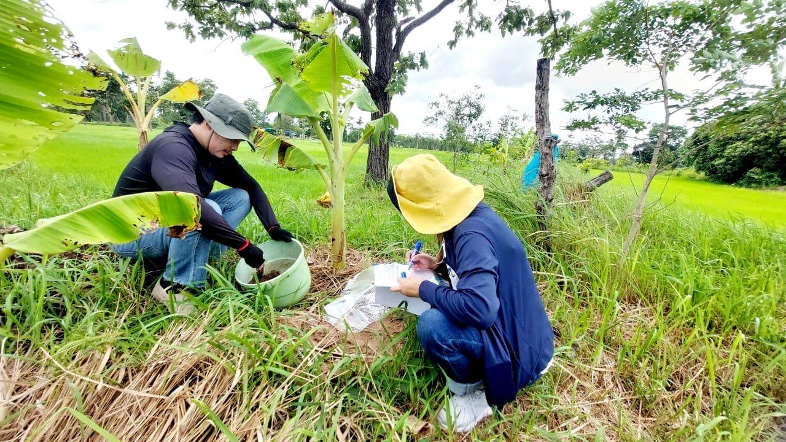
Query: Edge to edge, how wide is the yellow bucket hat at (433, 194), in m?
Result: 0.30 m.
Query: I need the length of the gray bucket hat at (226, 117). (in m)
Result: 0.35 m.
Query: Which is closest to the camera between the gray bucket hat at (226, 117) and the yellow bucket hat at (433, 194)?
Result: The yellow bucket hat.
Query: Need depth of the white box from the camera. (in m)
Result: 1.33 m.
